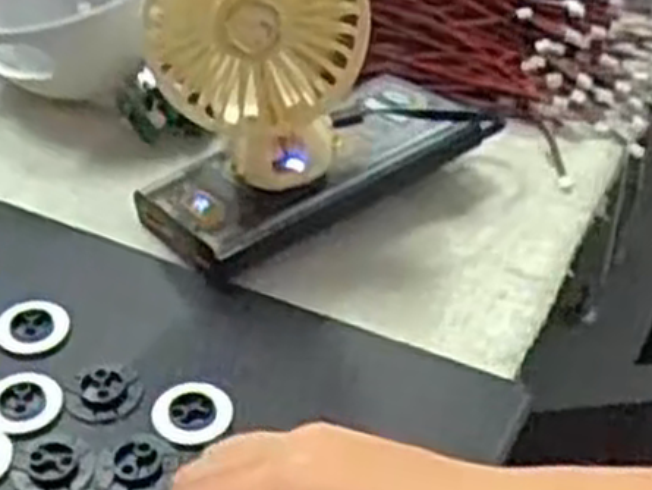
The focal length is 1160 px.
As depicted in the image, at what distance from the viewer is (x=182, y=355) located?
1.454 feet

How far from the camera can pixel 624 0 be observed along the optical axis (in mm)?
665

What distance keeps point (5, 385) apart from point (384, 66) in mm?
258

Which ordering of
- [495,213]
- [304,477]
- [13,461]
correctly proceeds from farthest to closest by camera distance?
[495,213], [13,461], [304,477]

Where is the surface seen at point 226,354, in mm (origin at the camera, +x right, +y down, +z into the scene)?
(-38, 42, 447)

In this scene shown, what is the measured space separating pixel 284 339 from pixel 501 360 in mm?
85

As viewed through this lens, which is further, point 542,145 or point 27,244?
point 542,145

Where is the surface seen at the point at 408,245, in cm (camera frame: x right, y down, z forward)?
(3.6, 0.0, 50.8)

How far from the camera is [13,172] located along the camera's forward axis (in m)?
0.543

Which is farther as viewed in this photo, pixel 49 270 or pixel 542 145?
pixel 542 145

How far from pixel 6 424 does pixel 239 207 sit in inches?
5.52

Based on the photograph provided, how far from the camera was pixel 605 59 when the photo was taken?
0.612 m

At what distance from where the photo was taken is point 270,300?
471 millimetres

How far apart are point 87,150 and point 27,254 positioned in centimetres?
9.0

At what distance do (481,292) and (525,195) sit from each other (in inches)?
2.93

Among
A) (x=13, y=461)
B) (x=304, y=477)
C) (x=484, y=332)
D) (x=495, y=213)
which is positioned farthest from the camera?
(x=495, y=213)

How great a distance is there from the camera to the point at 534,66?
59.8 cm

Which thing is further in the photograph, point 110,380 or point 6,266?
point 6,266

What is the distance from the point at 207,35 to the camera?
465mm

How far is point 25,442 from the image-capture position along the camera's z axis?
15.92 inches

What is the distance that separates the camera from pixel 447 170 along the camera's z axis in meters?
0.535

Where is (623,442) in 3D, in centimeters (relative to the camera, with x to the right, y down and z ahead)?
(28.1, 18.6, 112.5)

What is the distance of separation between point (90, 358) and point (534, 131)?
25.8cm
